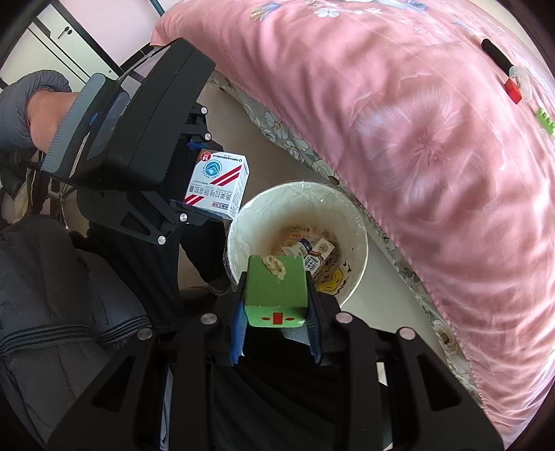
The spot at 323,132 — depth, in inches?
The spot at 323,132 sits about 9.0 in away.
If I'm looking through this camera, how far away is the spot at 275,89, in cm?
Looks like 23.9 cm.
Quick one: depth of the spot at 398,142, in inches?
Looks like 6.2 in.
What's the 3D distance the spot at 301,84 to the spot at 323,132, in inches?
I'd say 2.5 in.
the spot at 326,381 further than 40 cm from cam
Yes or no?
No
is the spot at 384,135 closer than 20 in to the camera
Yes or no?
Yes
